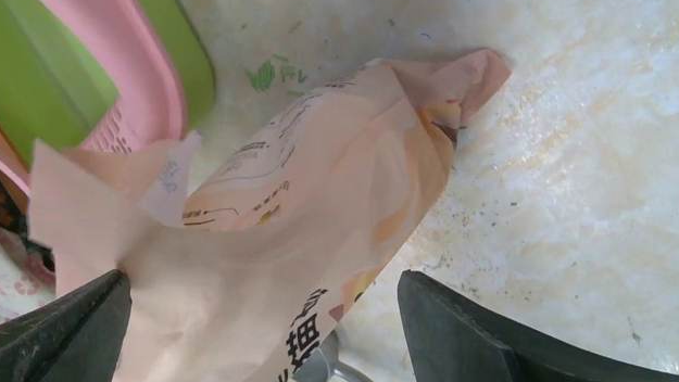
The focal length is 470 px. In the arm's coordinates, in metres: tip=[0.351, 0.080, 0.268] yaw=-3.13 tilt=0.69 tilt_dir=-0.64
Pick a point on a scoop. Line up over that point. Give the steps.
Scoop: pixel (322, 366)
Where the gripper would land: (394, 166)
Offset right in the image ≈ -0.087 m
Offset up in the image ≈ -0.283 m
Image right, in the arm's axes = (cos(yaw), sin(yaw)) = (cos(-3.13), sin(-3.13)) = (-1.000, -0.012)
Image up, in the arm's axes = (-sin(yaw), cos(yaw)) = (0.012, -1.000)
Move = offset right · image right + offset up · image up = -0.087 · (-1.000, -0.012) + (-0.283) · (0.012, -1.000) = (0.084, 0.284) m
Goal = tip + move = (0.351, 0.080) + (0.084, 0.284) = (0.435, 0.364) m
Length of the move = √(0.084² + 0.284²) = 0.296 m
Already lined up (within 0.02 m)? 0.296 ≥ 0.02, so no
